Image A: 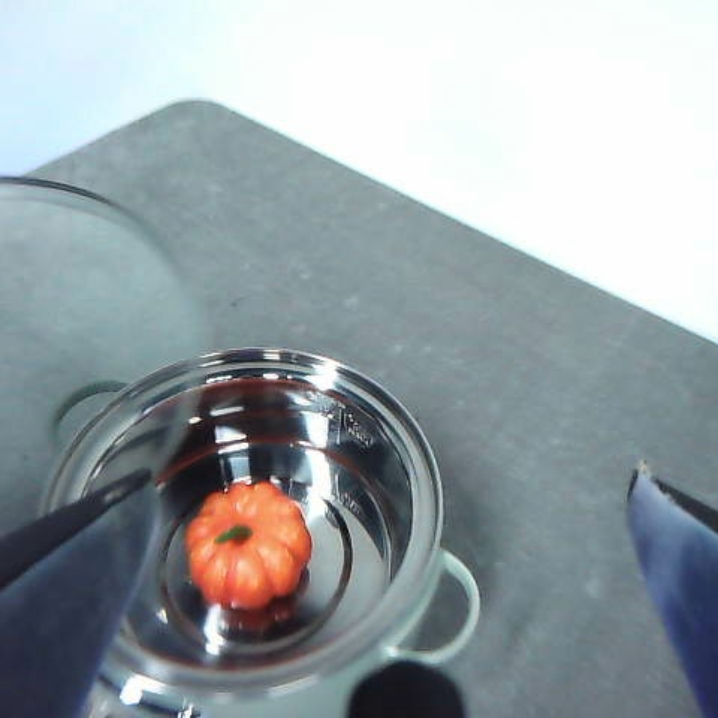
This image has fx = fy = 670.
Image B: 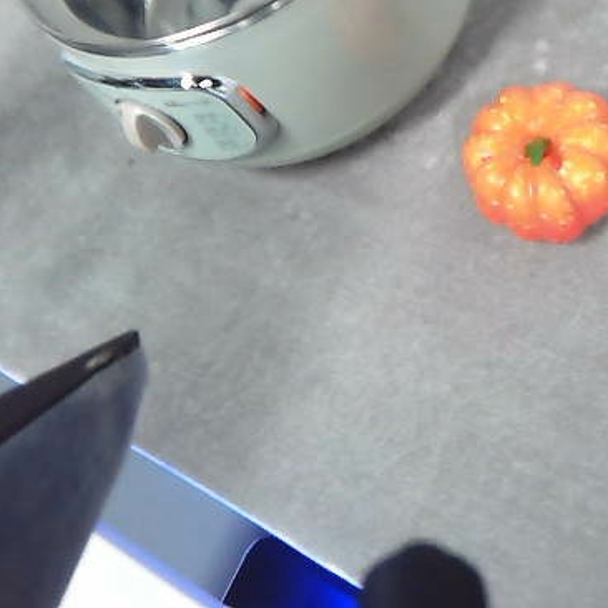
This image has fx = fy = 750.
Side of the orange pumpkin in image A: left.
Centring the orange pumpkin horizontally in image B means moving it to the left.
